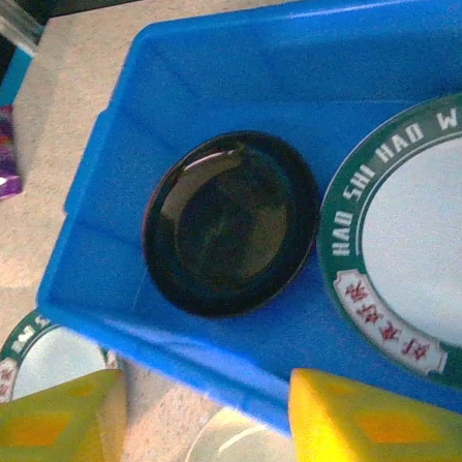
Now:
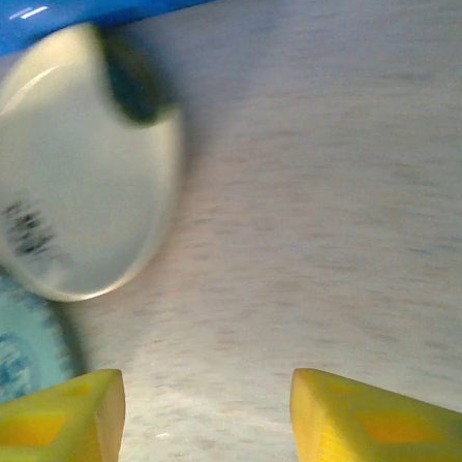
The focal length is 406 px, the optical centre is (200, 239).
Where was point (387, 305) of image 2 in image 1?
out of view
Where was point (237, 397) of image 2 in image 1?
out of view
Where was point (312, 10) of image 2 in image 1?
out of view
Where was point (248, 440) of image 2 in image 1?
out of view
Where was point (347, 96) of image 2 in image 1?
out of view
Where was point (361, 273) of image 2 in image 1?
out of view
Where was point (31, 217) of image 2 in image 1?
out of view
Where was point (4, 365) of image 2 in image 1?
out of view
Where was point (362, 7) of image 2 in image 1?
out of view
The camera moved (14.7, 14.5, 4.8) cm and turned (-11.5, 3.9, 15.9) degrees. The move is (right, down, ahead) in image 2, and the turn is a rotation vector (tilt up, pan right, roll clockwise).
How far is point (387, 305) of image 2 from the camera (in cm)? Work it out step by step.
In image 1: out of view, so can't triangulate
Estimated depth ~ 16.5 cm
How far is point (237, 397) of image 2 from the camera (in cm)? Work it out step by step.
In image 1: out of view, so can't triangulate
Estimated depth ~ 19.8 cm
